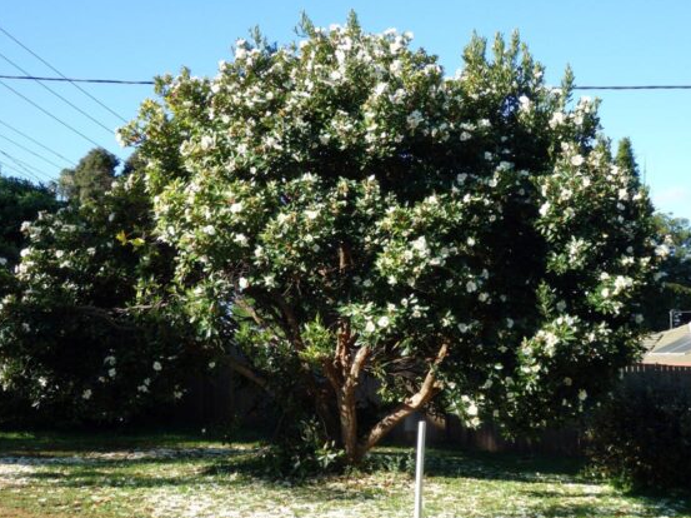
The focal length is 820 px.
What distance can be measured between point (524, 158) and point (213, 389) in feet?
35.3

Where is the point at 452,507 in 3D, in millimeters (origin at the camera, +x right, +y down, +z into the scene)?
(1238, 2858, 9498)

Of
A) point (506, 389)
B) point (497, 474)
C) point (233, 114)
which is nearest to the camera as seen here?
point (506, 389)

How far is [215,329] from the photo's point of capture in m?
9.28

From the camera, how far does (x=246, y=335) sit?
33.7ft

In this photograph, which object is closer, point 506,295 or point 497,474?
point 506,295

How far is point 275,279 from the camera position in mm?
9255

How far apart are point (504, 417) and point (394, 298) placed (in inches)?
69.1

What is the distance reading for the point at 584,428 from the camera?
39.1 feet

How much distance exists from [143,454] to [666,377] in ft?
27.8

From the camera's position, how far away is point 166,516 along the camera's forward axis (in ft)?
28.2

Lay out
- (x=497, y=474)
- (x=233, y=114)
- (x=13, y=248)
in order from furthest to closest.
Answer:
(x=13, y=248)
(x=497, y=474)
(x=233, y=114)

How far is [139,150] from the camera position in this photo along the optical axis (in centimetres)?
1121

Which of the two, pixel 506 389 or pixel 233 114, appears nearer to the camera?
pixel 506 389

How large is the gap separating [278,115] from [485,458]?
301 inches

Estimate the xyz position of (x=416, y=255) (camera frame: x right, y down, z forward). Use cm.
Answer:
(71, -3, 820)

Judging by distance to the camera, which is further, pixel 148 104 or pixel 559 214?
pixel 148 104

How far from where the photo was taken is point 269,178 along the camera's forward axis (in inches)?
376

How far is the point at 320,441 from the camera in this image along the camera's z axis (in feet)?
37.8

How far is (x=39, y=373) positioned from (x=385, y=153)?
5.41m

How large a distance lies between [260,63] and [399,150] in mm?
2323

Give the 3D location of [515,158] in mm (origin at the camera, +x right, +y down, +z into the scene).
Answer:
(2100, -1243, 10175)

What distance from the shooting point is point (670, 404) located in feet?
35.6
